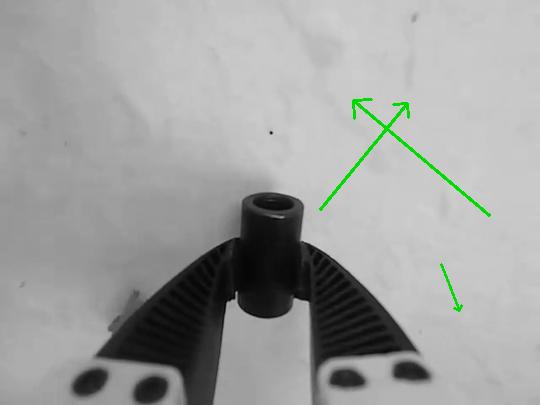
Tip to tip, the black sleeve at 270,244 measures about 4.0 cm.
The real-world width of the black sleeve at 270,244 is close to 2.0 cm.
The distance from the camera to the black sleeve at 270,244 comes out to 11.2 cm.
